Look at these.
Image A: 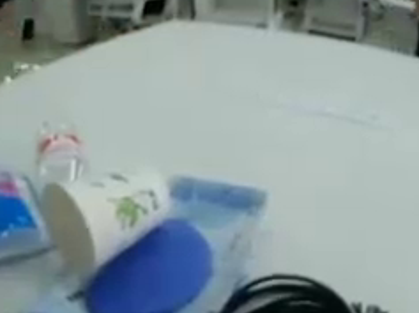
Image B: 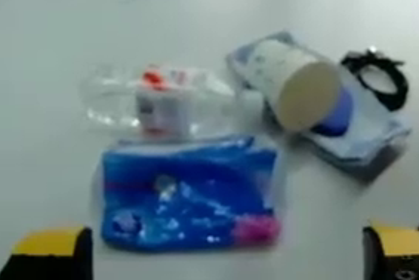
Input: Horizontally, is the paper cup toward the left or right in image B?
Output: right
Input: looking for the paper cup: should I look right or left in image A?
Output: left
